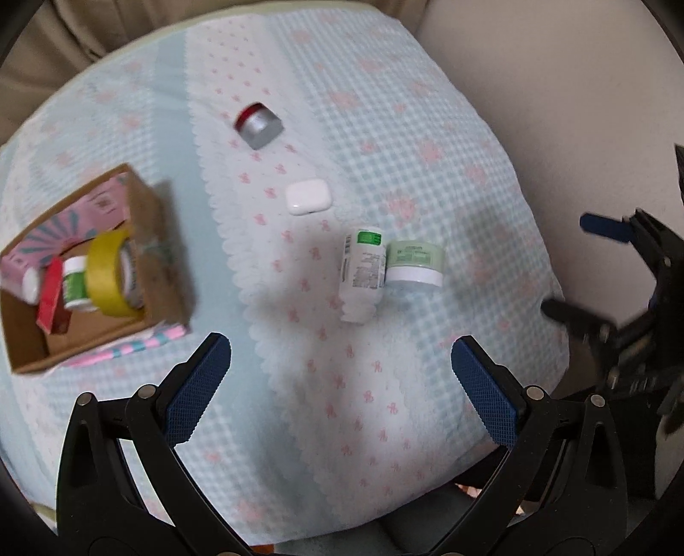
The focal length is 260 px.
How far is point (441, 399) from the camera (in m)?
0.289
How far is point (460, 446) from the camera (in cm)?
27.7
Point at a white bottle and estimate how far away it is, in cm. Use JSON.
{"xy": [362, 273], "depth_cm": 27.5}
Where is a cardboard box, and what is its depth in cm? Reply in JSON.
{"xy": [162, 265], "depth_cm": 23.6}
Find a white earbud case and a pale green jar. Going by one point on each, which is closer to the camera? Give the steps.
White earbud case: pixel (308, 197), depth ≈ 30.7 cm
Pale green jar: pixel (414, 262), depth ≈ 26.5 cm
Comparison: 26.5 < 30.7
Closer: pale green jar
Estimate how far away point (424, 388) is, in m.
0.289
